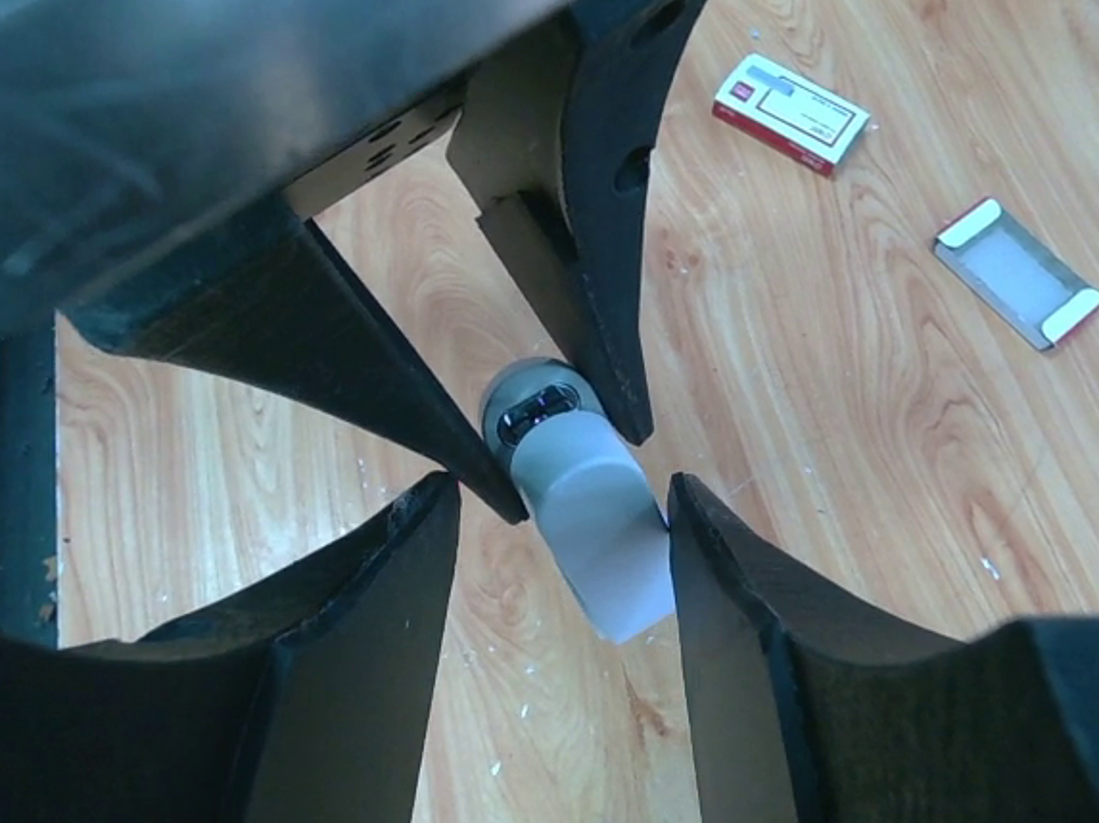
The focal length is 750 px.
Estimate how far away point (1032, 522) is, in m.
0.305
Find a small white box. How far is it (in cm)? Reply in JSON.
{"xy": [764, 100], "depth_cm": 36.6}
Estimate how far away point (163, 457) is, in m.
0.300
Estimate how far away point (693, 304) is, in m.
0.337
